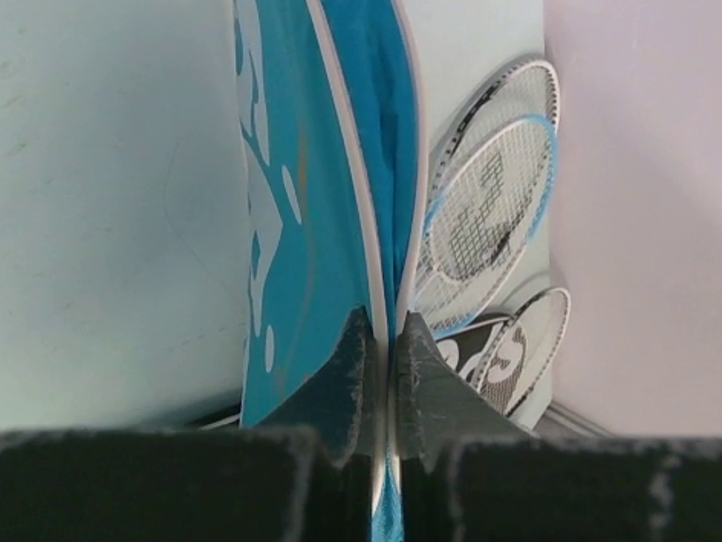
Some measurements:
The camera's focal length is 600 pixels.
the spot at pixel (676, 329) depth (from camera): 74.4 centimetres
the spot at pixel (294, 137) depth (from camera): 16.7 centimetres
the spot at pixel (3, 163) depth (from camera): 26.1 centimetres
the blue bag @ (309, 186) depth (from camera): 16.0 centimetres
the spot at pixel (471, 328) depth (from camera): 66.3 centimetres
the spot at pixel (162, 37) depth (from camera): 28.8 centimetres
